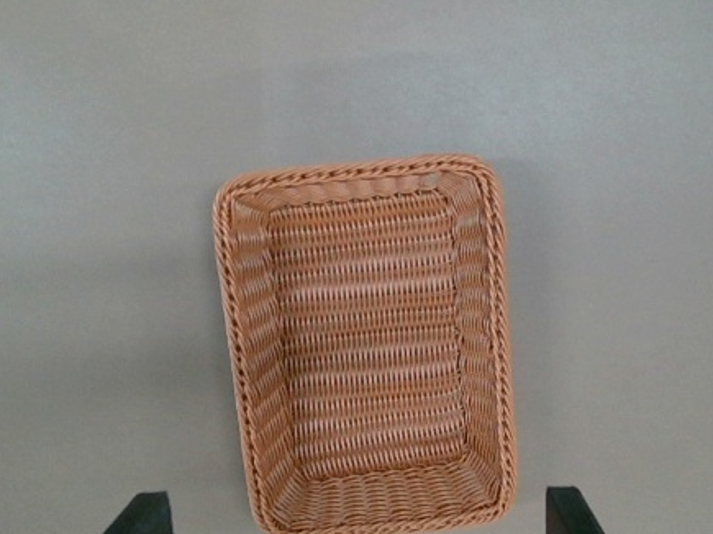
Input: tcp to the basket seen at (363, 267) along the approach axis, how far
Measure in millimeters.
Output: 439 millimeters
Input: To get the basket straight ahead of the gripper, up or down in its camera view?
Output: up
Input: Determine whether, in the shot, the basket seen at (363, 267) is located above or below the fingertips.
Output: above
